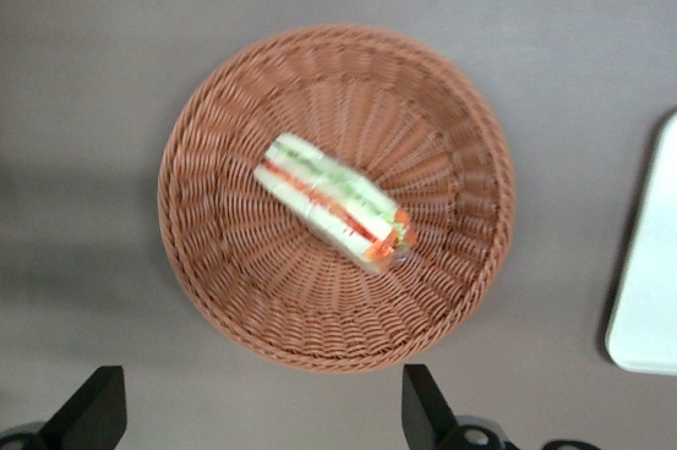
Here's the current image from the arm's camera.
the round reddish-brown woven wicker basket z-depth: 16.0 inches.
breadth of the round reddish-brown woven wicker basket: 11.4 inches.
the plastic-wrapped sandwich depth (from camera): 13.4 inches.
measured distance the round reddish-brown woven wicker basket at x=367, y=94 to the plastic-wrapped sandwich at x=338, y=202: 4.6 inches.
